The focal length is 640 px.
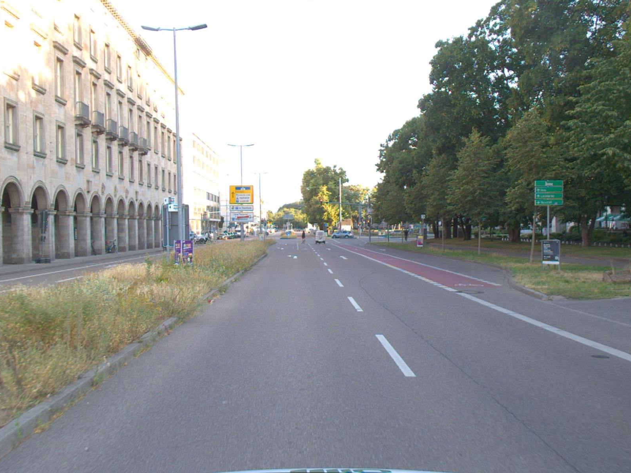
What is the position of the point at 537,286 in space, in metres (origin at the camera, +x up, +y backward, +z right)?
(-1.33, -17.81, 6.18)

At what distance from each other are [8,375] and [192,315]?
6.37 m

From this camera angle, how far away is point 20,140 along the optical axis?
36160 millimetres

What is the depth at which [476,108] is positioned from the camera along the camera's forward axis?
4942 cm

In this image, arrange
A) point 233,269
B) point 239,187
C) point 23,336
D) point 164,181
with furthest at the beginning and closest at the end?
point 164,181 > point 239,187 > point 233,269 > point 23,336

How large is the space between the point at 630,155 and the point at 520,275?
5189 millimetres

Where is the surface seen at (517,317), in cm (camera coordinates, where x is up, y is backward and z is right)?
(-149, -1235, 390)

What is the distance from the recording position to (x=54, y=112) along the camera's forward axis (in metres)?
41.4

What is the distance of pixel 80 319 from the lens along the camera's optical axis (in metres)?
6.25

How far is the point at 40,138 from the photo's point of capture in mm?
39664

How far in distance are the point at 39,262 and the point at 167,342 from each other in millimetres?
32249

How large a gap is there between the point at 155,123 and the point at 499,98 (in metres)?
38.4

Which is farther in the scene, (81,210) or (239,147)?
(239,147)

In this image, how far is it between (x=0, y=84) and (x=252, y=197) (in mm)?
22971

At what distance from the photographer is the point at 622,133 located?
69.2ft

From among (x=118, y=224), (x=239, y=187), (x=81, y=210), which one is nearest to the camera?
(x=81, y=210)

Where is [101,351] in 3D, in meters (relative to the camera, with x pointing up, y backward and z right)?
(-1.22, -7.03, -2.37)

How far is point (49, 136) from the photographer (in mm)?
40563

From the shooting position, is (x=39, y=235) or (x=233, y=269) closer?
(x=233, y=269)

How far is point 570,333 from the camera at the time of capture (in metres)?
10.4

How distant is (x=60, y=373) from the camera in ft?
17.8

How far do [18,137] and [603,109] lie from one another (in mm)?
30412

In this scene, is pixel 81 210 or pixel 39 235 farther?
pixel 81 210
